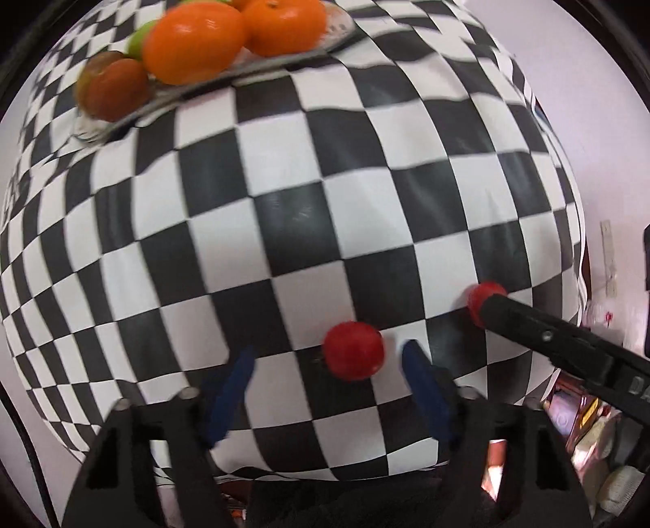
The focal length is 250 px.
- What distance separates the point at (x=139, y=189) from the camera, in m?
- ~0.122 m
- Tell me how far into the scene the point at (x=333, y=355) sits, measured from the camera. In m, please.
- ~0.121 m
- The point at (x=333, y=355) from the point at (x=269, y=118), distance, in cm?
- ~14.2 cm
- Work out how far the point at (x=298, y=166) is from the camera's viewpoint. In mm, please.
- ~130 mm
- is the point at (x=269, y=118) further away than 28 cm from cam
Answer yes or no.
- no
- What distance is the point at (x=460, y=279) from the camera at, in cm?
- ~13.8 cm
